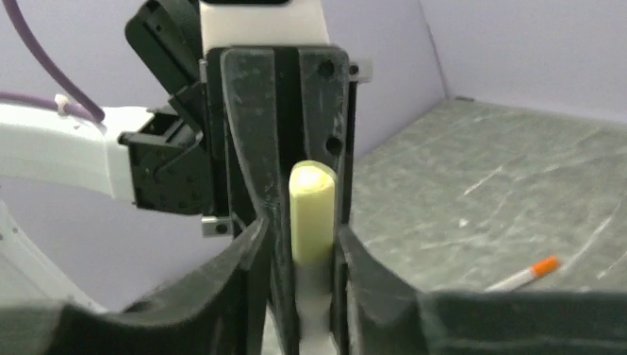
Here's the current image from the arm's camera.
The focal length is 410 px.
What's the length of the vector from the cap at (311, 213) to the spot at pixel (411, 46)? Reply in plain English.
The straight-line distance between the cap at (311, 213) and the spot at pixel (411, 46) is 841 millimetres.
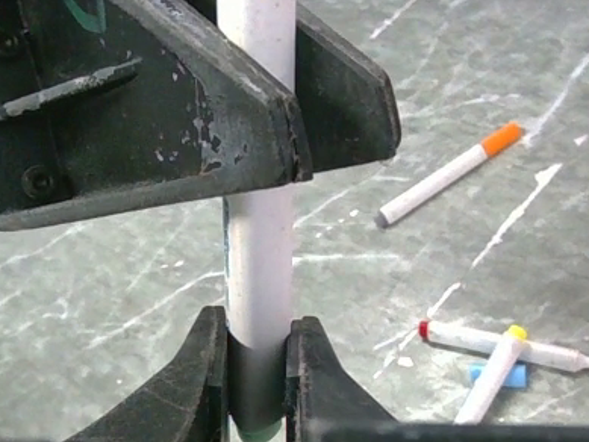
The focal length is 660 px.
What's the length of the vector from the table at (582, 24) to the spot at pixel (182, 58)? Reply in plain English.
The straight-line distance between the table at (582, 24) and the spot at pixel (182, 58) is 506 millimetres.
